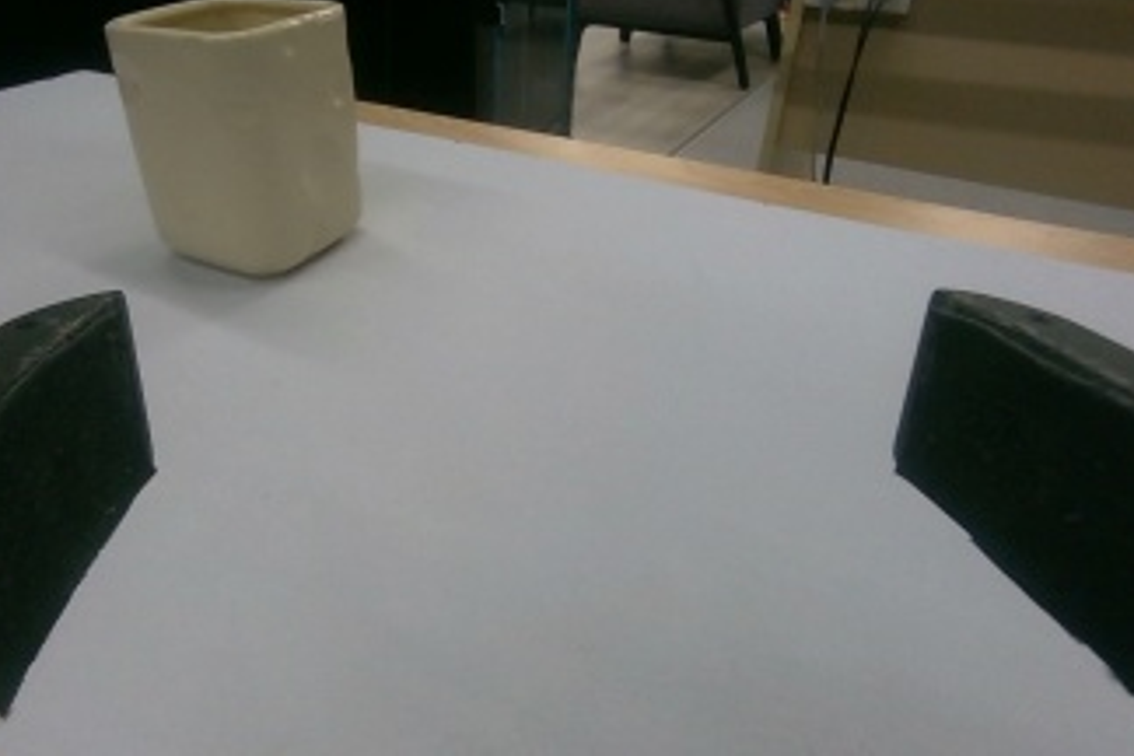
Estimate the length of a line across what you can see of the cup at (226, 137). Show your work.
Physical size ≈ 9.8 cm
Edges: (133, 148), (356, 122)
Apparent size = √((356 − 133)² + (148 − 122)²) = 225 px
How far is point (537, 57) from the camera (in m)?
1.95
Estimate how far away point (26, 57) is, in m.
0.80
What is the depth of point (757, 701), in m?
0.17
